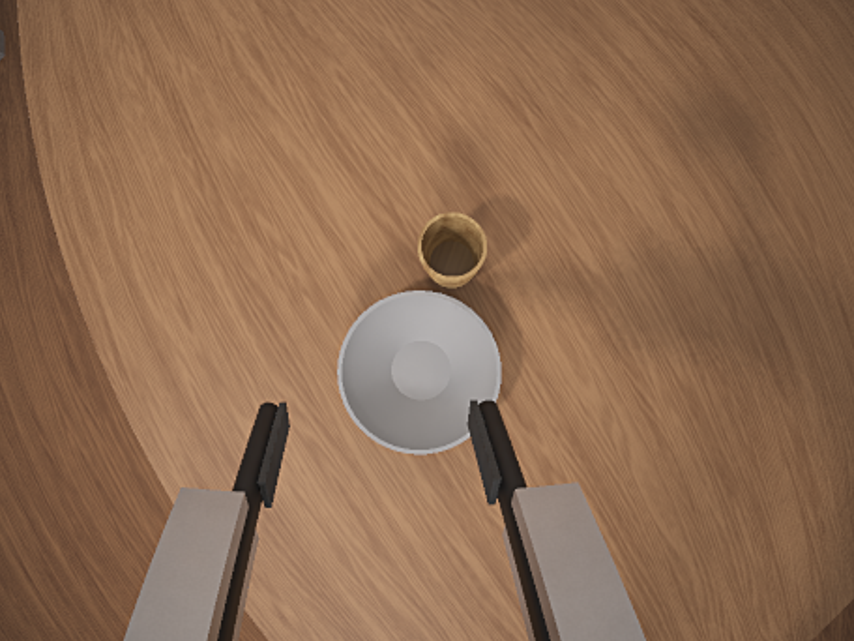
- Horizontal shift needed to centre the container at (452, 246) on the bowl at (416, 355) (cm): 7 cm
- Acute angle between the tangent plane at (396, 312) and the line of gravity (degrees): 43°
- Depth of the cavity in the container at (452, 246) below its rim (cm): 5 cm
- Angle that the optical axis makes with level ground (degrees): 87°
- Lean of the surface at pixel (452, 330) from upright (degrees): 49°
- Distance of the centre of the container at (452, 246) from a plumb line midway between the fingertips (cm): 8 cm
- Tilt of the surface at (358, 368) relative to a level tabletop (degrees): 45°
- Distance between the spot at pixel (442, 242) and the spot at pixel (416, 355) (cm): 7 cm
